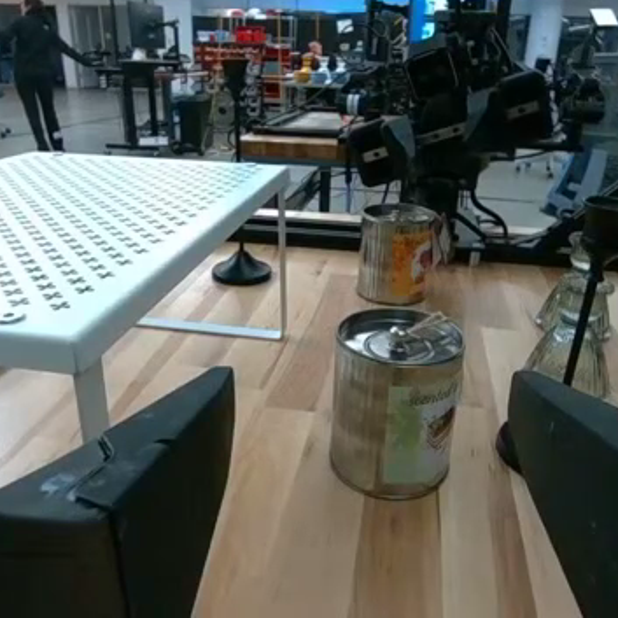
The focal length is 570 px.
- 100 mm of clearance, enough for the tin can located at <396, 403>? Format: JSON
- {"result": true}
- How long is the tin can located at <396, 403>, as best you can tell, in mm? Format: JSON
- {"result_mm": 112}
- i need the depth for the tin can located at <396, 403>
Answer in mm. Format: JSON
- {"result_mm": 306}
